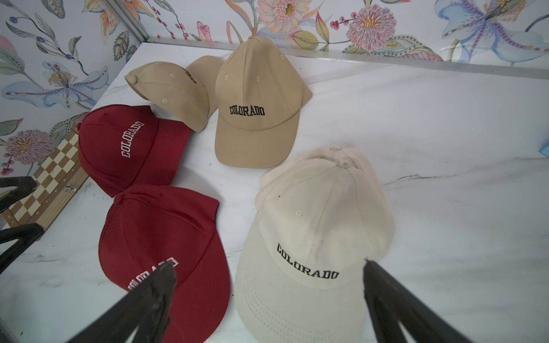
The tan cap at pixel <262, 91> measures 17.6 cm across.
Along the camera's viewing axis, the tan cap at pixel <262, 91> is 34.3 cm out.
